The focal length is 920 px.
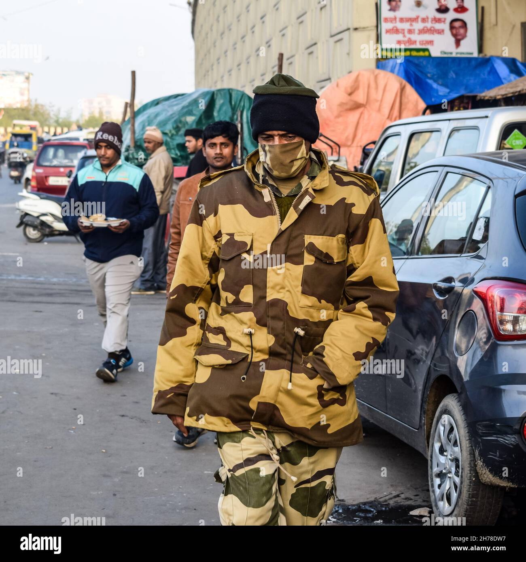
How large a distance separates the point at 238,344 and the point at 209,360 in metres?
0.11

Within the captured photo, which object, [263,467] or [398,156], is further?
[398,156]

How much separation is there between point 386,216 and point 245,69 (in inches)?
1420

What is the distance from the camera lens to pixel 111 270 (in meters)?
7.27

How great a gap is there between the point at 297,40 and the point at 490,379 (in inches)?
1015

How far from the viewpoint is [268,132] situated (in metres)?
3.05

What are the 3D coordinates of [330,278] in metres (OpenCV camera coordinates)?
(0.22, -0.01, 3.02)

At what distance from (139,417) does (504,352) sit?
3350mm

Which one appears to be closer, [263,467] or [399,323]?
[263,467]

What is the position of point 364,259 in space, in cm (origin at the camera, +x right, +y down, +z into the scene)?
(34, -7, 305)

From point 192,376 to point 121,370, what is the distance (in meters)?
4.74

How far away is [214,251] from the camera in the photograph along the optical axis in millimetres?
3082

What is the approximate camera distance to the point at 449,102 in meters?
17.9

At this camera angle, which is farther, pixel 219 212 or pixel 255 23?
pixel 255 23

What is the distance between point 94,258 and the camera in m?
7.28

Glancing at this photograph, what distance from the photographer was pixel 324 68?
81.7 ft

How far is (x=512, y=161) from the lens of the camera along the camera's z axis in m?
4.33

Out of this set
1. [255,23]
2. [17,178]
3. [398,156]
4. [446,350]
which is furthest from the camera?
[17,178]

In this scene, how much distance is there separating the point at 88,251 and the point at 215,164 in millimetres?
2015

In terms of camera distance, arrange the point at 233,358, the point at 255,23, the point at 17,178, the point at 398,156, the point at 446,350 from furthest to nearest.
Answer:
1. the point at 17,178
2. the point at 255,23
3. the point at 398,156
4. the point at 446,350
5. the point at 233,358

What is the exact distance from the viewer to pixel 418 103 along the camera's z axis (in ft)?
52.6

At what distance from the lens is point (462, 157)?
476cm
